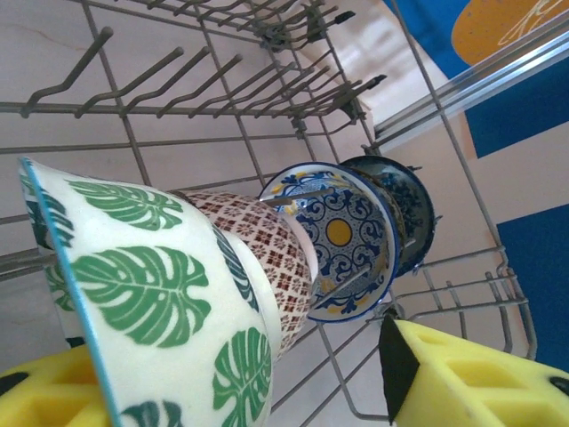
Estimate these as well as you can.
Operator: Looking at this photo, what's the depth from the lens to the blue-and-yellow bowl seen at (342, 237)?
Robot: 295 mm
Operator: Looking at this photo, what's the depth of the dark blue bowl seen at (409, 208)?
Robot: 302 mm
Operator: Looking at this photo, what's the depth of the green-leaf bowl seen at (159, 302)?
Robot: 65 mm
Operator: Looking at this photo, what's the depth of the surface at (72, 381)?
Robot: 65 mm
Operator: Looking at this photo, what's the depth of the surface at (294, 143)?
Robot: 384 mm
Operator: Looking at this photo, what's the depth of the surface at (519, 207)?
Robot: 453 mm
